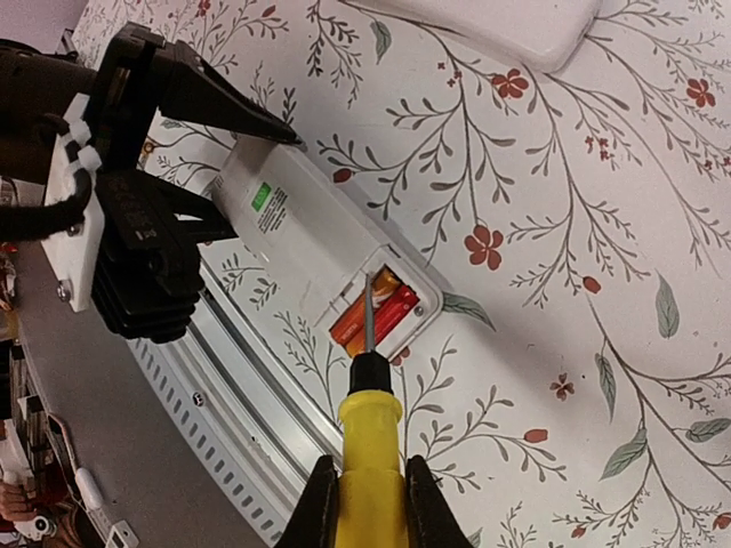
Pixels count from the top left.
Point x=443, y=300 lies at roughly 0.17 m from the camera.
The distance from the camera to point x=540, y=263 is 0.15 m.
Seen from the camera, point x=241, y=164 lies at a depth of 0.19 m.
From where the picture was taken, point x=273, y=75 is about 0.21 m away.
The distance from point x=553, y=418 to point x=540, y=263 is 0.07 m.
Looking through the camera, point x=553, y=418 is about 0.15 m away.
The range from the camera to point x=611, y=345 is 0.14 m.
